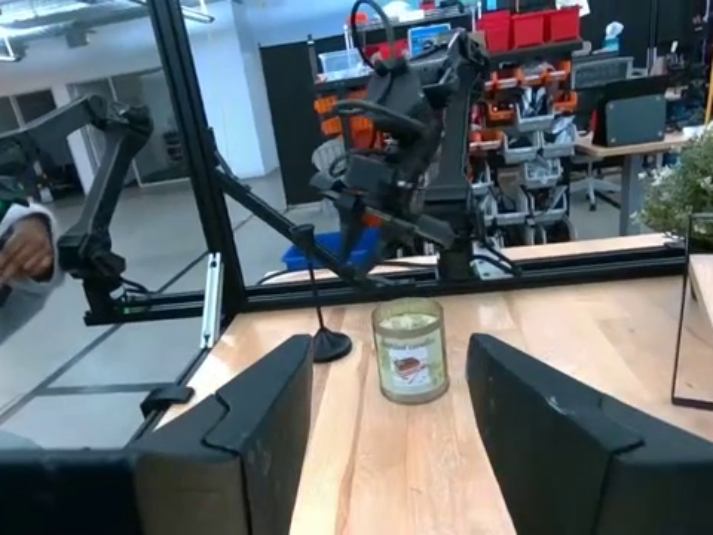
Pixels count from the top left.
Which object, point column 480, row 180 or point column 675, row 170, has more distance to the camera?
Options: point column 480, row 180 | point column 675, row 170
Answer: point column 480, row 180
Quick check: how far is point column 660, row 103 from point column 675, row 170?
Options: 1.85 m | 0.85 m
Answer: 1.85 m
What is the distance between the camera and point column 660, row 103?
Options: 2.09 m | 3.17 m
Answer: 2.09 m
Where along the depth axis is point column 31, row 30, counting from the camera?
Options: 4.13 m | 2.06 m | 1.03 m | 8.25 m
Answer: 4.13 m
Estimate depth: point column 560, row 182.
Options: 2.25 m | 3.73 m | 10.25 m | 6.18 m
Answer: 2.25 m
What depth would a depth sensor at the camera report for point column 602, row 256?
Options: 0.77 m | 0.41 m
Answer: 0.77 m
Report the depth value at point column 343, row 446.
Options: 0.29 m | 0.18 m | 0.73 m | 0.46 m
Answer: 0.46 m
